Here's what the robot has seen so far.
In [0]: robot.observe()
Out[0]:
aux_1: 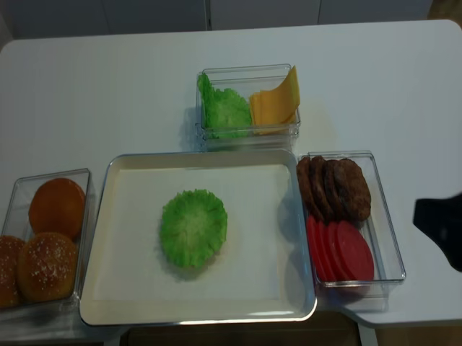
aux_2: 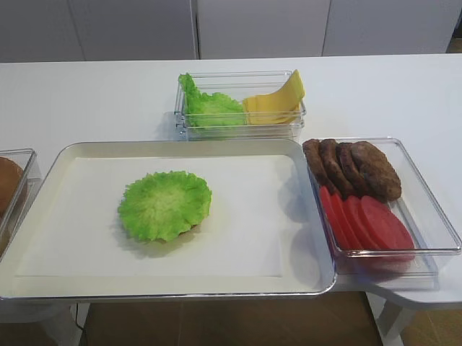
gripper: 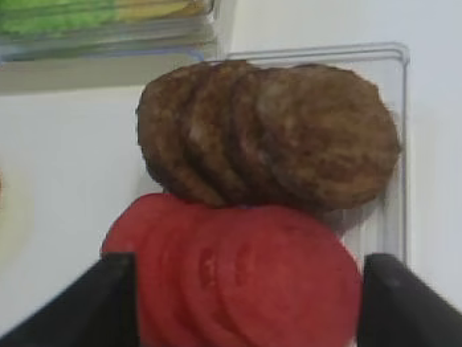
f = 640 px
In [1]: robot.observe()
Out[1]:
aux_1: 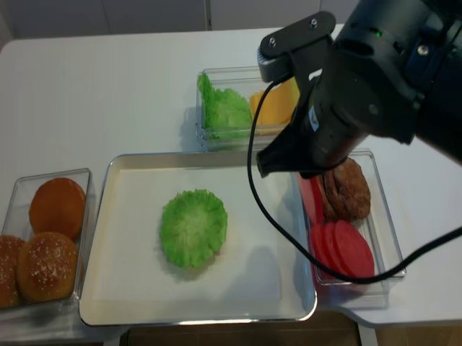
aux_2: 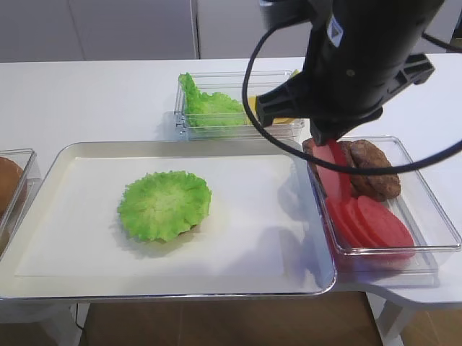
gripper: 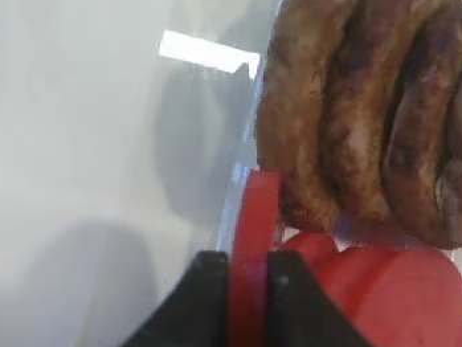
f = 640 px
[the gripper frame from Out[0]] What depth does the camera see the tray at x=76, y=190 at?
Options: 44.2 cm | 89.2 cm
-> 44.2 cm
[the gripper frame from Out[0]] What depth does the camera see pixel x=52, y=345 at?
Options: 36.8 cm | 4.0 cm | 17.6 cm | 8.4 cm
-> 8.4 cm
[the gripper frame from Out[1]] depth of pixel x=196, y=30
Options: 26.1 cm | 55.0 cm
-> 26.1 cm
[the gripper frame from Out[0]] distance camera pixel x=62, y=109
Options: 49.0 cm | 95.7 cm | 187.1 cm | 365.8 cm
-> 49.0 cm
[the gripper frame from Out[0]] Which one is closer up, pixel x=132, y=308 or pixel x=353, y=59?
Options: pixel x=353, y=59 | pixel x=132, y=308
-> pixel x=132, y=308
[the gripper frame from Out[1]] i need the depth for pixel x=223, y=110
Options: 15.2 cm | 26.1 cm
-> 26.1 cm
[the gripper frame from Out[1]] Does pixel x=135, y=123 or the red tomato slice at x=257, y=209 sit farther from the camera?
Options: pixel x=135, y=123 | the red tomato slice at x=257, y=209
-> pixel x=135, y=123
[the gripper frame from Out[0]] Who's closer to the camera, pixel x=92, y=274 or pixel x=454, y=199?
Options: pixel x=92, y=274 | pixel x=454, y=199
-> pixel x=92, y=274
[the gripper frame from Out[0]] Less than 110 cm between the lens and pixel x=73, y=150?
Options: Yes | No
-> Yes
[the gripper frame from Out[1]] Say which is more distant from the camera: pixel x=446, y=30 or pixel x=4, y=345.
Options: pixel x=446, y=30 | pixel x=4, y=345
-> pixel x=4, y=345
